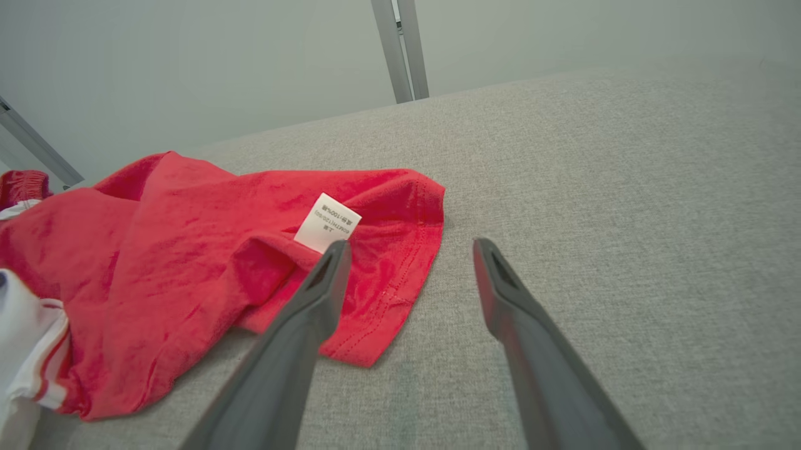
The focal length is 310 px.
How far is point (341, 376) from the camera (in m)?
0.151
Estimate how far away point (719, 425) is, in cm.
10.8
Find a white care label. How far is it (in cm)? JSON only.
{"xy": [329, 224], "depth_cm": 17.1}
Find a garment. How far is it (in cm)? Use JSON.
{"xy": [168, 258], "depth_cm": 18.8}
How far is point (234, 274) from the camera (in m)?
0.163
